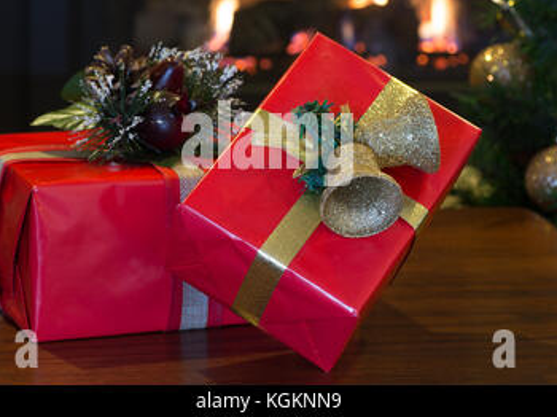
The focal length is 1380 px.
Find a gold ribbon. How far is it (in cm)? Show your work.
Position in the image: (354, 190)
Edge pixels: (233, 307), (427, 104)
Apparent size = √((427 − 233)² + (307 − 104)²) = 281 px
Actual size ≈ 16.9 cm
Distance from the camera = focal length × actual size / apparent size = 1380 × 16.9 / 281 = 83.0 cm
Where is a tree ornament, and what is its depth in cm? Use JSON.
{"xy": [556, 171], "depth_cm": 149.5}
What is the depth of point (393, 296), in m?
0.95
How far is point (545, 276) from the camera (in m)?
1.01
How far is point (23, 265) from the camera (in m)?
0.88
